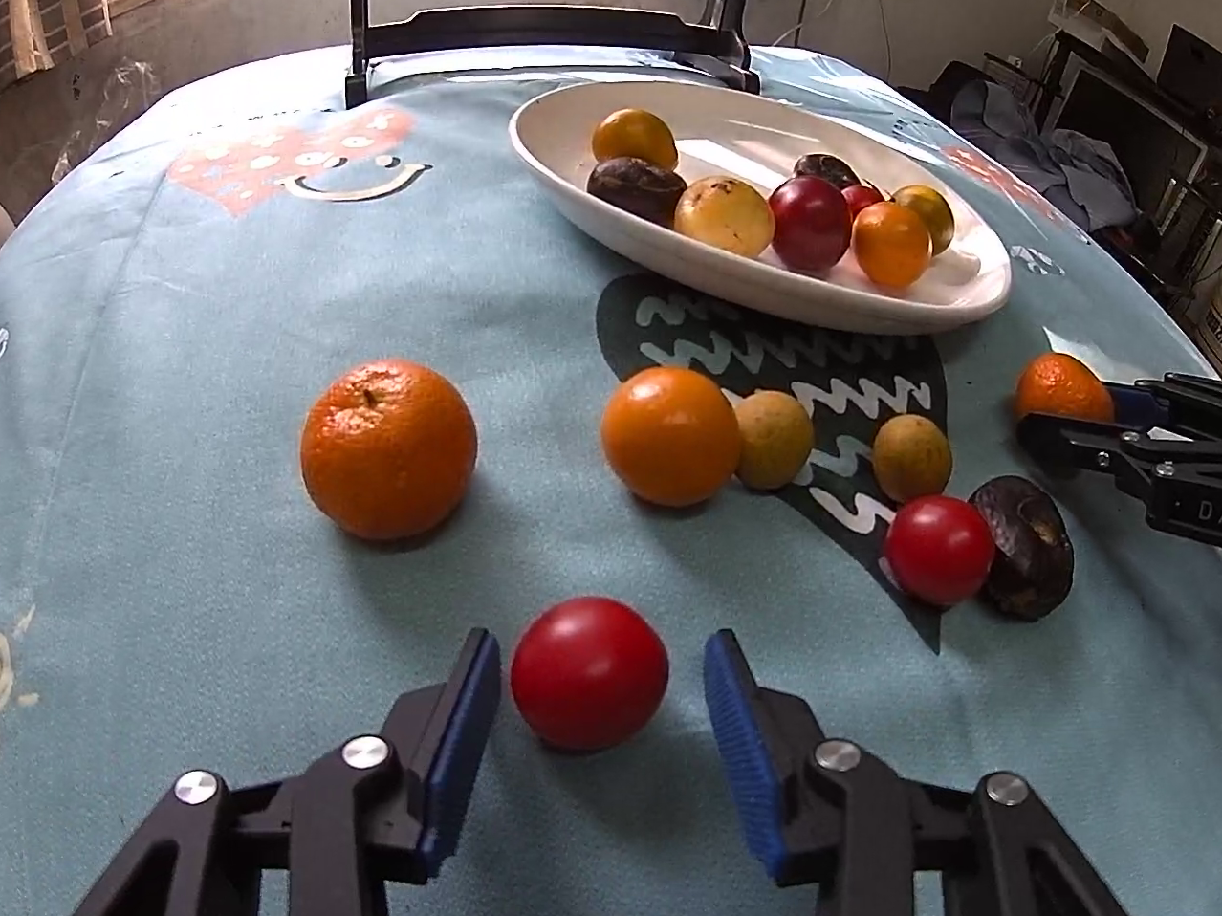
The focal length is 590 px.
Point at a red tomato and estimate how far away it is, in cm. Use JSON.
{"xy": [588, 672], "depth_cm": 10.2}
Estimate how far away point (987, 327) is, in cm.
23.6
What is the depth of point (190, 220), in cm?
21.4
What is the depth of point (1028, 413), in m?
0.176
